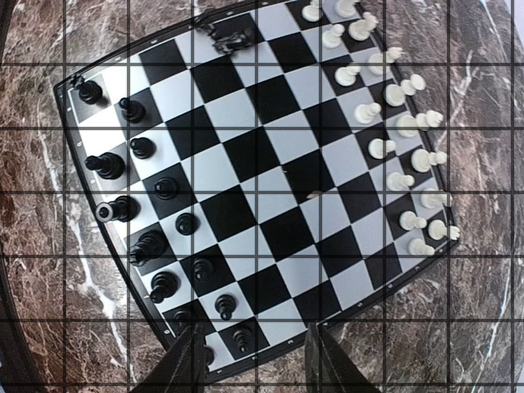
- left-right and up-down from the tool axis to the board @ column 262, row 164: Right by 5 millimetres, up by 23 millimetres.
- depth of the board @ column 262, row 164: 198 millimetres.
